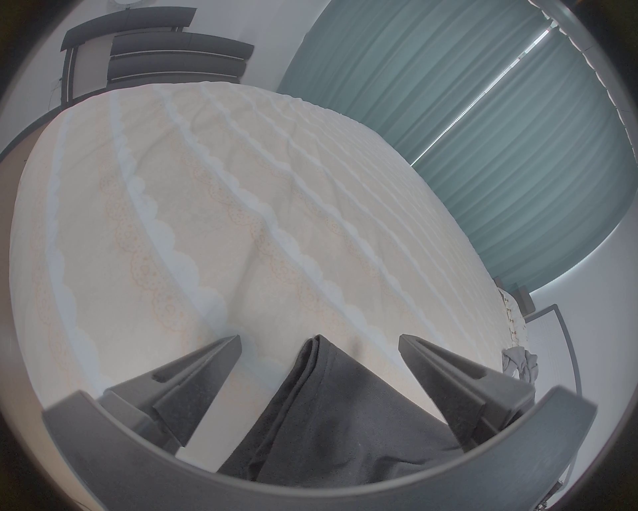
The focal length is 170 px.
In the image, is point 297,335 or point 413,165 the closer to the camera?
point 297,335

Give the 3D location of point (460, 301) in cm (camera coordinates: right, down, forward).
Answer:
(30.7, 10.0, 29.9)

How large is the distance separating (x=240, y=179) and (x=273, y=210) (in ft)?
0.152

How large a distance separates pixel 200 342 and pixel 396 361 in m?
0.159

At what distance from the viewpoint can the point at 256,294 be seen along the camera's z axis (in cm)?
10.6

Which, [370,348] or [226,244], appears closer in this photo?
[226,244]

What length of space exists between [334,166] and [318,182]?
8.5 cm

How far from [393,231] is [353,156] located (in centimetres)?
21.3

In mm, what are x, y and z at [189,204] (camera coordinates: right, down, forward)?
(-96, -38, 108)

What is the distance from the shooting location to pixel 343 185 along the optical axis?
248mm

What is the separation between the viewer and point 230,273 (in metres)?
0.103

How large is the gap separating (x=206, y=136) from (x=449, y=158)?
1.570 metres

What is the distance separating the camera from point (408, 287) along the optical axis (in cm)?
20.5

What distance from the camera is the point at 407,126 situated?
42.46 inches

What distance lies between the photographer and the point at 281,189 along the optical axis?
0.169 metres

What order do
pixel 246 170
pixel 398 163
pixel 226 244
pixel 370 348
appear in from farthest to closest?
pixel 398 163
pixel 246 170
pixel 370 348
pixel 226 244

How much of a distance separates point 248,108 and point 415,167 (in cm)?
143.4

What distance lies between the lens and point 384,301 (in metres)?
0.169

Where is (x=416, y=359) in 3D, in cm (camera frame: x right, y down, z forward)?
(5.0, 5.2, 7.2)

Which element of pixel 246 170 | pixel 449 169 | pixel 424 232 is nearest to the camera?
pixel 246 170

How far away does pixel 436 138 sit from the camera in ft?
3.306

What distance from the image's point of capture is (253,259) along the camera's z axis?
11.7 cm

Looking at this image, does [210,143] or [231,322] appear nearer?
[231,322]
